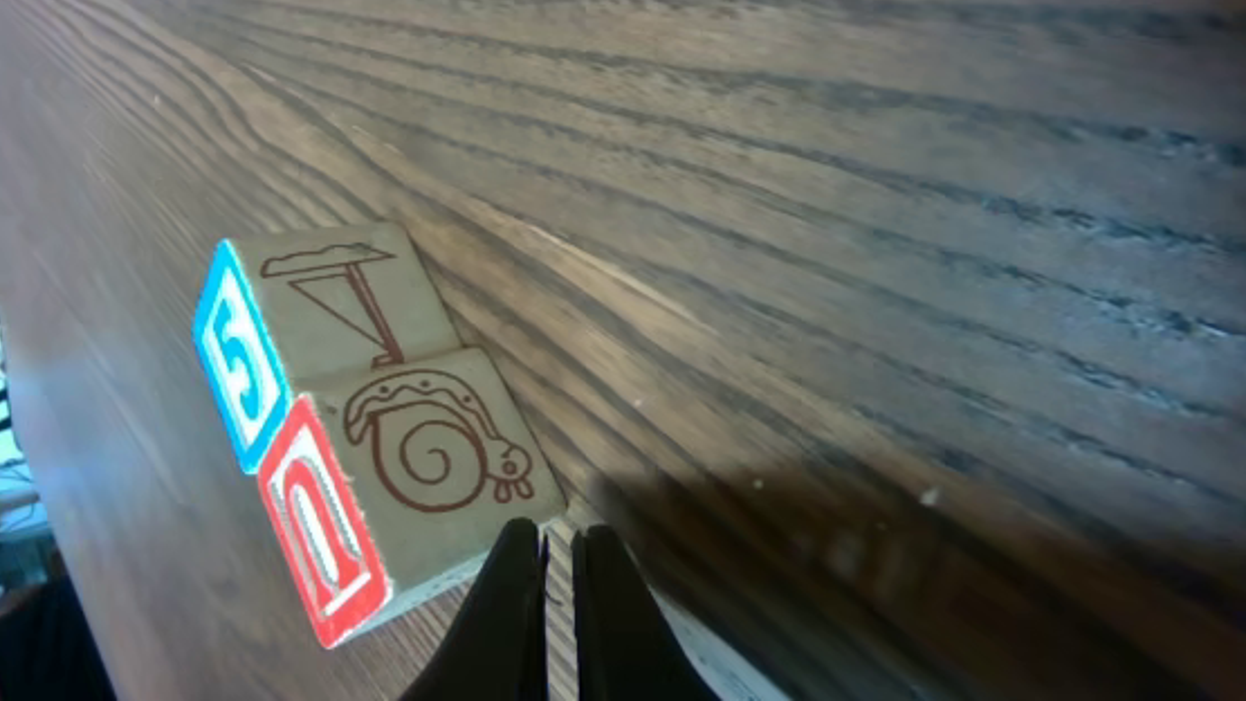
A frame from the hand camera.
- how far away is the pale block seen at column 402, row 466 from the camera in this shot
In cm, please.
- Roughly 10.1 cm from the viewpoint.
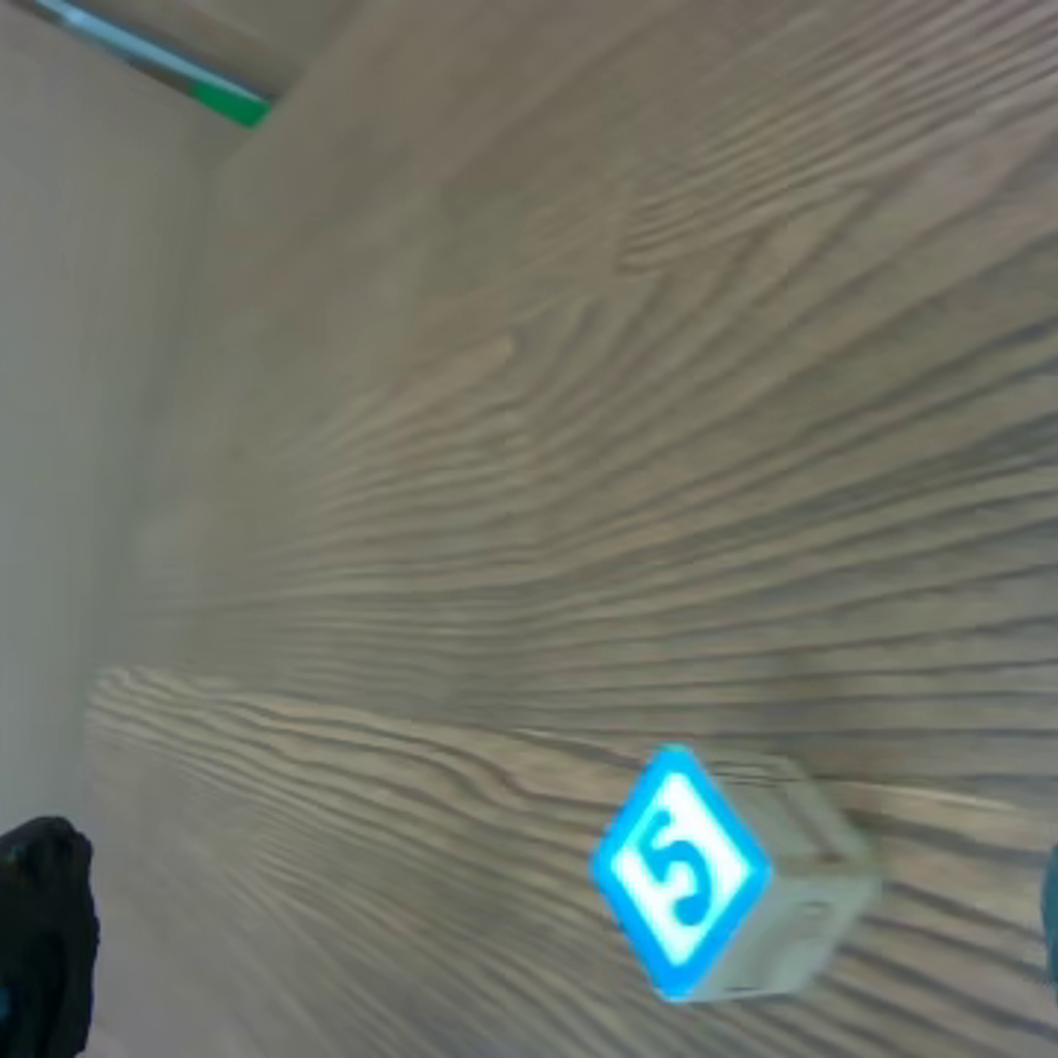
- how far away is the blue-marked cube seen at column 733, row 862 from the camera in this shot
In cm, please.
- Roughly 14.5 cm from the viewpoint.
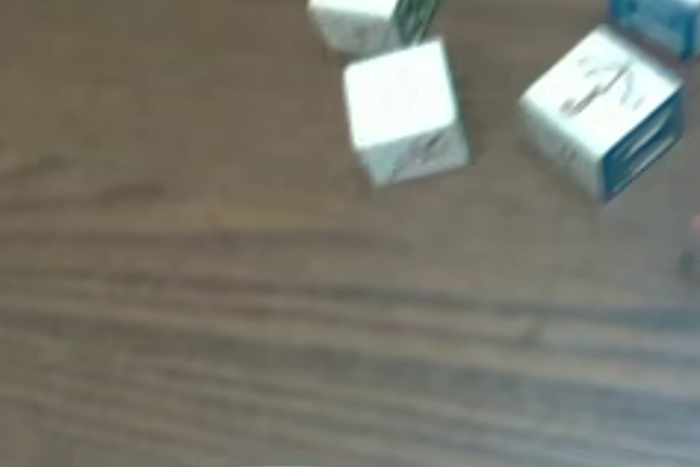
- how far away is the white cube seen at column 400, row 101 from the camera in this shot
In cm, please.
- Roughly 28.6 cm from the viewpoint.
